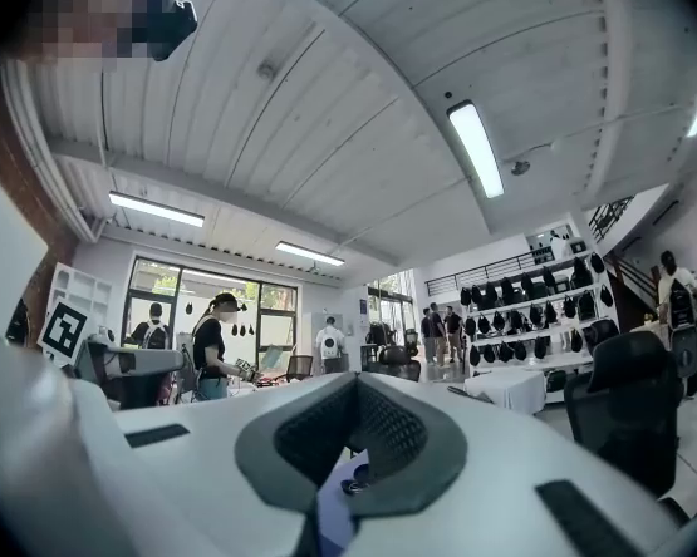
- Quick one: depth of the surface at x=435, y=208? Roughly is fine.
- 2.46 m
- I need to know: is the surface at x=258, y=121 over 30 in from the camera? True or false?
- True
